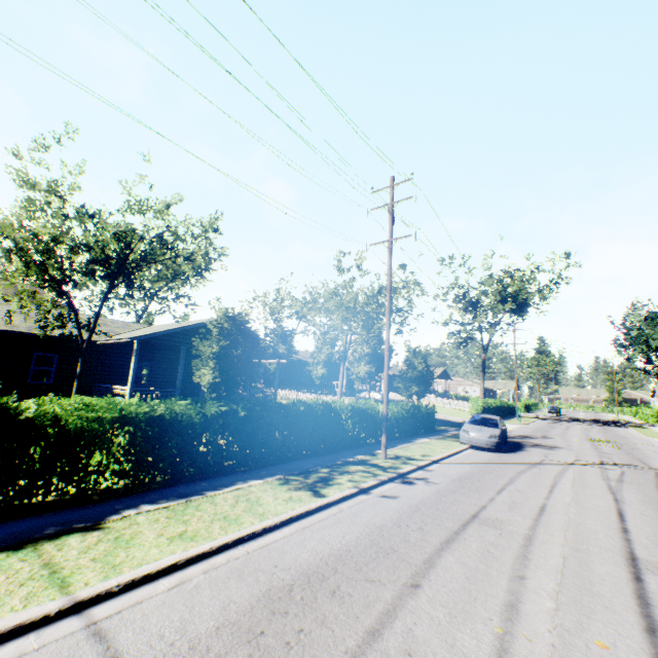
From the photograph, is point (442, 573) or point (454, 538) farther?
point (454, 538)

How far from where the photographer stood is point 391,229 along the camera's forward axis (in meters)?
14.1

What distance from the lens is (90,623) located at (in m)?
3.65

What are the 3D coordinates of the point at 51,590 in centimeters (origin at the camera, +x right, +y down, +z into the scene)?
(-335, 316, 398)

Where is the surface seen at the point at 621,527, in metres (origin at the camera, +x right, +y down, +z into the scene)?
(6.54, 4.45, 7.36)

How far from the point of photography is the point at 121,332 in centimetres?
2202

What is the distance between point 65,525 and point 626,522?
1174 cm

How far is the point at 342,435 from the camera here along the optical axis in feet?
47.0

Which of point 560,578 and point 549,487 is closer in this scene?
point 560,578

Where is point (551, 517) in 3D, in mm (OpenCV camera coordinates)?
(5222, 4426, 7719)

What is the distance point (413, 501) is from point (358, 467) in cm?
299

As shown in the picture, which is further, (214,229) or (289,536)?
(214,229)

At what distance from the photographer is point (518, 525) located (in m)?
7.11

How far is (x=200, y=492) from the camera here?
769 centimetres

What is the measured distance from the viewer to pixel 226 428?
9961 millimetres

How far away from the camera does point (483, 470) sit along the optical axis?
40.1 feet

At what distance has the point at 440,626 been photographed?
12.8 feet

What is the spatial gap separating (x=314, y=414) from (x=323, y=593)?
8.26 m

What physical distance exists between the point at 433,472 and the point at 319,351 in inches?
859

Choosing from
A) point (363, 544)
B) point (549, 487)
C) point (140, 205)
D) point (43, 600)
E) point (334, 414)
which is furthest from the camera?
point (334, 414)

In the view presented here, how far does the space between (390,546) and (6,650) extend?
5.04 metres

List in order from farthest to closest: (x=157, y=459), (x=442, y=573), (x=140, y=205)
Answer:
(x=140, y=205) → (x=157, y=459) → (x=442, y=573)

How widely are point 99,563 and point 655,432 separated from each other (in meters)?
46.5
